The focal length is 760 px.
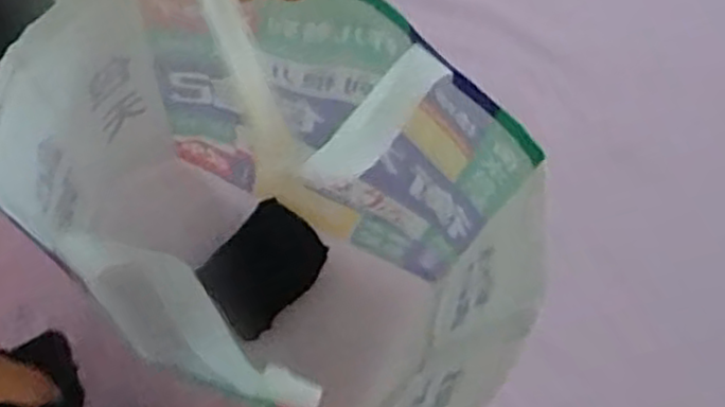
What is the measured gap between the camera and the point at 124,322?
1.033 feet

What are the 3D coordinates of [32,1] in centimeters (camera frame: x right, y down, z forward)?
(-30.2, -18.5, 65.4)

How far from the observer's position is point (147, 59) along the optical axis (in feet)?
1.523

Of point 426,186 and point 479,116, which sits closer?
point 479,116

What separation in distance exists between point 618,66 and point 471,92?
477 mm

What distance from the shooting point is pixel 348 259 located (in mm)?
646

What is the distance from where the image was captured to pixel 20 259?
614mm

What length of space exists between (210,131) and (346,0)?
22.9 cm

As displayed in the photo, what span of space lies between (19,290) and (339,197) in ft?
0.908

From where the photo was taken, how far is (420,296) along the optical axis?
63.5 centimetres

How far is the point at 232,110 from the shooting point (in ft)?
1.760

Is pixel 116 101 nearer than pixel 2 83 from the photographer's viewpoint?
No

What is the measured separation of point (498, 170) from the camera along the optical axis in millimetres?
409

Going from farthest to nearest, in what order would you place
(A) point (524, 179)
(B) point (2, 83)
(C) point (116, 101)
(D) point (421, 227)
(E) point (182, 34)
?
(D) point (421, 227)
(C) point (116, 101)
(E) point (182, 34)
(A) point (524, 179)
(B) point (2, 83)

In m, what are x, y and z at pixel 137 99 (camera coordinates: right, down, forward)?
(-0.153, -0.071, 0.502)

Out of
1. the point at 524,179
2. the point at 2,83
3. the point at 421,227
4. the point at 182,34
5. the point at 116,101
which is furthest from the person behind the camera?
the point at 421,227

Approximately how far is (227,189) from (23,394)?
23.9 cm

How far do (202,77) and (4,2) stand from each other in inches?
11.23

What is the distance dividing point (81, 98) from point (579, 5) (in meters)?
0.552

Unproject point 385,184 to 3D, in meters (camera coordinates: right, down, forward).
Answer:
(0.015, -0.014, 0.552)

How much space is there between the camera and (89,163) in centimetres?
49.8

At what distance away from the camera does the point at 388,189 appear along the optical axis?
0.551 meters

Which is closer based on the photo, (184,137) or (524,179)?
(524,179)
